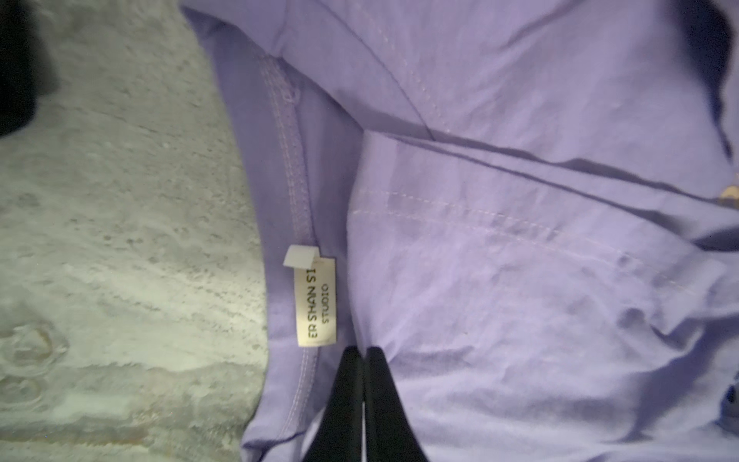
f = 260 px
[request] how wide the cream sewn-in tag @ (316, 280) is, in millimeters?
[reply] roughly 17 mm
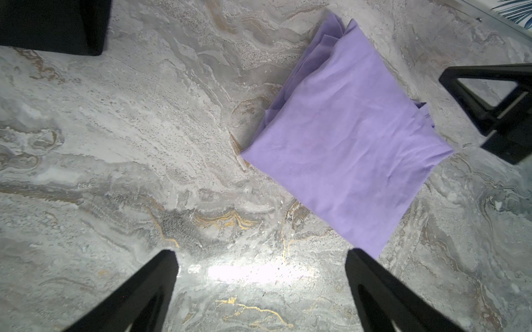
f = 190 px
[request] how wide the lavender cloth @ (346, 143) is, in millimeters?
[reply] roughly 253 mm
